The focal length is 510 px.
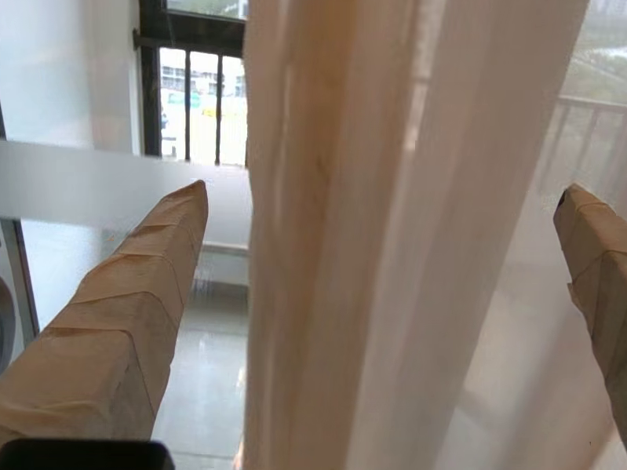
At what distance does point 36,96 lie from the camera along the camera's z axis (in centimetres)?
149.1

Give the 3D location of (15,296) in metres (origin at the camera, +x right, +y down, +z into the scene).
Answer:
(-0.840, 0.174, 1.472)

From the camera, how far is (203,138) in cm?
198.3

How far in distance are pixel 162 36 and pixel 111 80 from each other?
0.24m

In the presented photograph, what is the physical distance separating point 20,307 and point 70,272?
327mm

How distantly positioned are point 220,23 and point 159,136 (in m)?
0.49

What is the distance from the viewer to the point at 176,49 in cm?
186.2

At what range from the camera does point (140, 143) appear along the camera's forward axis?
198.8cm

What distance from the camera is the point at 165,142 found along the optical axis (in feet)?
6.55

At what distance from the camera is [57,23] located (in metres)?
1.54

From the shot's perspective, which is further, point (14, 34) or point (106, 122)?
point (106, 122)

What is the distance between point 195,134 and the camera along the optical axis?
6.496 ft

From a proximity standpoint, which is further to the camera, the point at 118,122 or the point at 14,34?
the point at 118,122

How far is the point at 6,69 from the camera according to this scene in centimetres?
133.8

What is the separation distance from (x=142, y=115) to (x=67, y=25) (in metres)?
0.42

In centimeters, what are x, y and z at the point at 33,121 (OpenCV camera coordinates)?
(-80.6, -32.9, 149.1)

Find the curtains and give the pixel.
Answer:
[387,214]
